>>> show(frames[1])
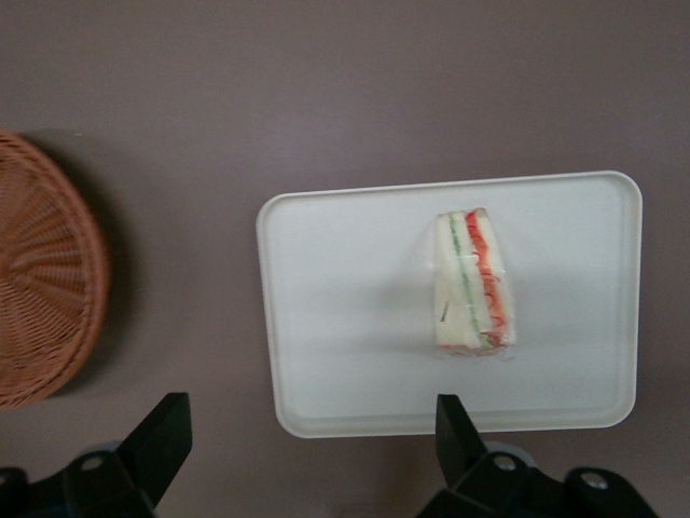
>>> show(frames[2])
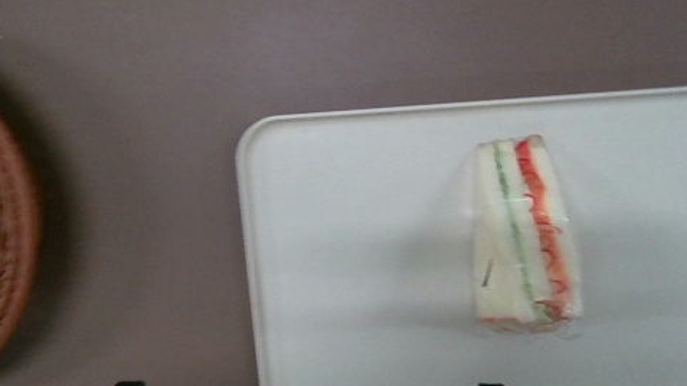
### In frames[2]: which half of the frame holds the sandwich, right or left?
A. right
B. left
A

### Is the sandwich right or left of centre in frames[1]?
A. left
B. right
B

